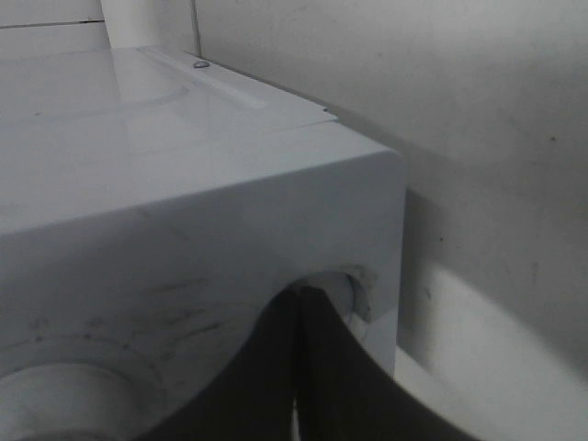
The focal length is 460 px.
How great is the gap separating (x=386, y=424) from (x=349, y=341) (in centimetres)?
2.7

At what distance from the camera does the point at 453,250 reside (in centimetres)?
13.3

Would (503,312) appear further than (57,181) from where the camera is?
Yes

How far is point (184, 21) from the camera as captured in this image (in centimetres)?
34.2

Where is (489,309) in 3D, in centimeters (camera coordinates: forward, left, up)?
(12.5, -5.3, -2.8)

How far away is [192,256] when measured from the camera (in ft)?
0.32

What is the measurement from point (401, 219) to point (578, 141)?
4.4cm

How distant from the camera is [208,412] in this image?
6.6 cm

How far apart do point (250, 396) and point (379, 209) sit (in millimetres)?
62

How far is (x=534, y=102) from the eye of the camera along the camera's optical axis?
100 millimetres

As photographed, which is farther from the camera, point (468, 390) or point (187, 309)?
point (468, 390)

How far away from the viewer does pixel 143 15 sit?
46.2cm

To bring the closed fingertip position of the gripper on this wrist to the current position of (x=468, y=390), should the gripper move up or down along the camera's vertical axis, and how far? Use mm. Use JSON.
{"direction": "down", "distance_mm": 25}

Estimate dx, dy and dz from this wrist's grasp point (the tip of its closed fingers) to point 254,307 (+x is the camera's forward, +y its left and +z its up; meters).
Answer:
(-0.011, 0.010, 0.007)

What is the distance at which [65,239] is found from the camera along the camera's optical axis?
8.5 centimetres

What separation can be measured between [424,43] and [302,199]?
0.190ft

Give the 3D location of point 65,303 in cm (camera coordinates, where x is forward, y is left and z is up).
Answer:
(8.9, 4.4, -1.9)

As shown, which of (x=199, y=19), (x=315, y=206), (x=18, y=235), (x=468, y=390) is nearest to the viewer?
(x=18, y=235)

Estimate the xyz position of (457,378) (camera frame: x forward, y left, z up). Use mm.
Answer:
(143, -51, -54)

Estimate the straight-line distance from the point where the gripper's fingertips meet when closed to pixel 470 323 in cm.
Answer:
5.2

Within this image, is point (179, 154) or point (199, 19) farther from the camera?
point (199, 19)

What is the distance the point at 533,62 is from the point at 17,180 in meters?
0.11

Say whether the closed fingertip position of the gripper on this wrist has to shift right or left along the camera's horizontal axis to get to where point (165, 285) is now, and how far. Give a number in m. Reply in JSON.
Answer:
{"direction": "left", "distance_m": 0.027}

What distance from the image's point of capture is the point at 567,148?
9.5 cm

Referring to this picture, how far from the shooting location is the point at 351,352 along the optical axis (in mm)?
85

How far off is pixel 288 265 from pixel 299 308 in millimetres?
11

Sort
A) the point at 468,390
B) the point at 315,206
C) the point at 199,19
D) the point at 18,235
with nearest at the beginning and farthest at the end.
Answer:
the point at 18,235, the point at 315,206, the point at 468,390, the point at 199,19
